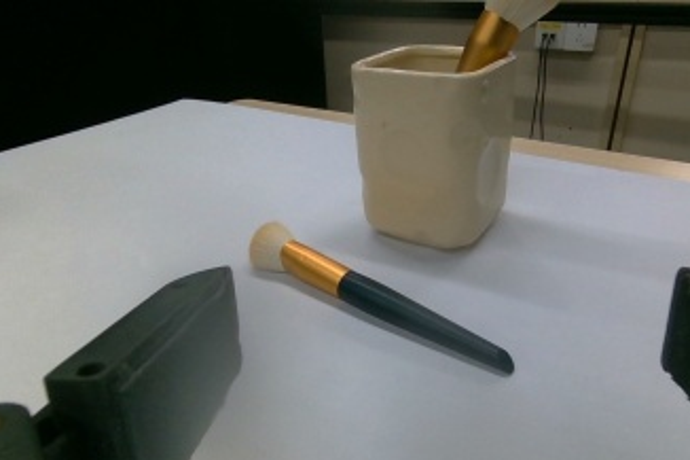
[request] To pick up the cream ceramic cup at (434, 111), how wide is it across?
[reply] 0.09 metres
